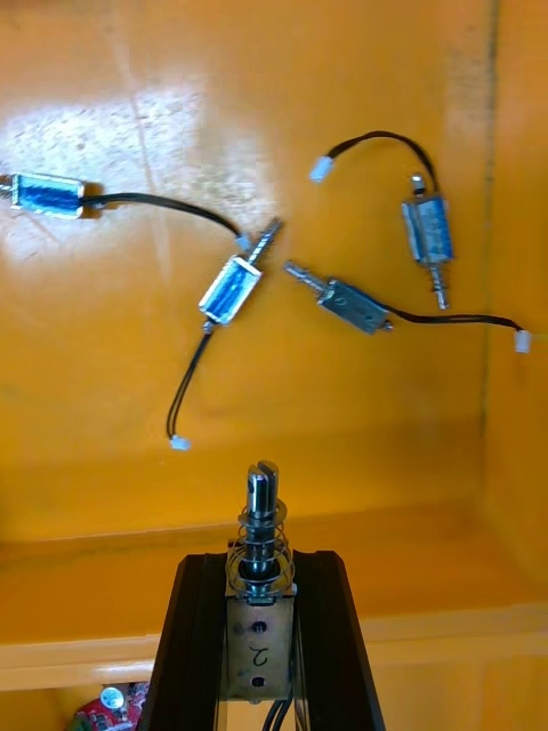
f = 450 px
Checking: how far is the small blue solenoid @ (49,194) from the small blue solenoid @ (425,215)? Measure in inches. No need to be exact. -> 6
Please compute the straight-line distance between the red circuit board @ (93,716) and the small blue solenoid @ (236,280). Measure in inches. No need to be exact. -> 13
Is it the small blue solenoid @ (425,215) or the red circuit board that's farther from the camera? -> red circuit board
